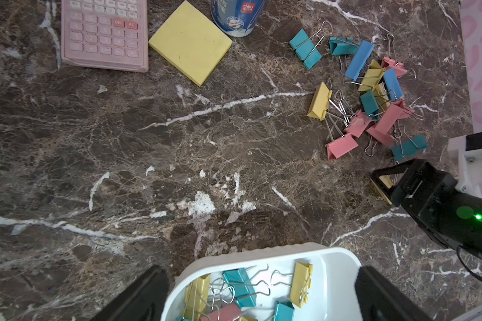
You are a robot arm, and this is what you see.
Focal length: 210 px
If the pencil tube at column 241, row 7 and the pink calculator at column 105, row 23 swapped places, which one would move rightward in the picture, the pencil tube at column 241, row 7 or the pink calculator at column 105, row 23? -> the pink calculator
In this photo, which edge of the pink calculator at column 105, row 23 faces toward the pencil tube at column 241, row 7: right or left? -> right
